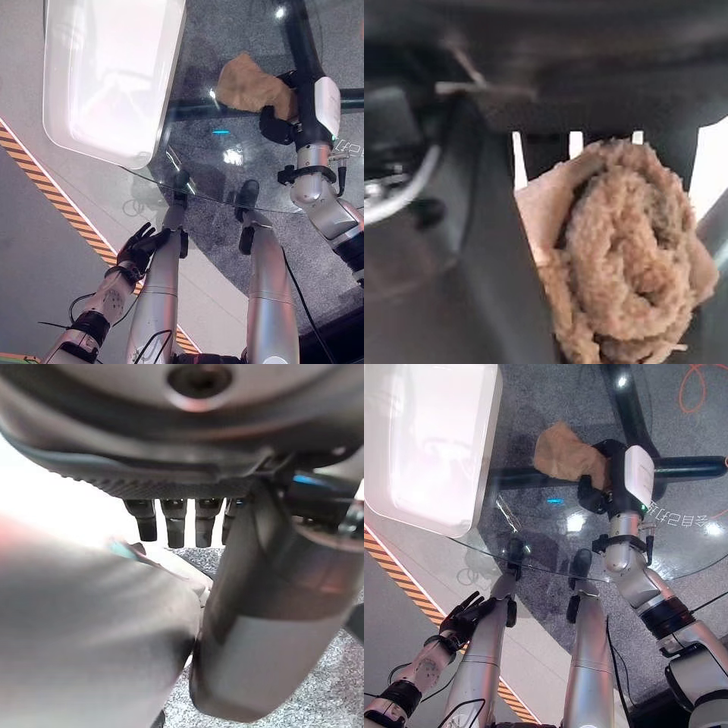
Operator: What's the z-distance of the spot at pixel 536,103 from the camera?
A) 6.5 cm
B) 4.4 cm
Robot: A) 6.5 cm
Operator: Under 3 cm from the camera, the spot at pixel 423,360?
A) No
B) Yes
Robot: A) No
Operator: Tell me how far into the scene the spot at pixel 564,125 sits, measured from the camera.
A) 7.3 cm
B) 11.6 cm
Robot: A) 7.3 cm
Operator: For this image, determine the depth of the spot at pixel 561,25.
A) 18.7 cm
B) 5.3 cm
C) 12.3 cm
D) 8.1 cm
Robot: B) 5.3 cm
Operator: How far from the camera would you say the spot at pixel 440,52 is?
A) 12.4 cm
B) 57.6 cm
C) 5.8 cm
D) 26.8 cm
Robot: C) 5.8 cm
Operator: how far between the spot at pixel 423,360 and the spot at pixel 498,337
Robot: 1.3 cm
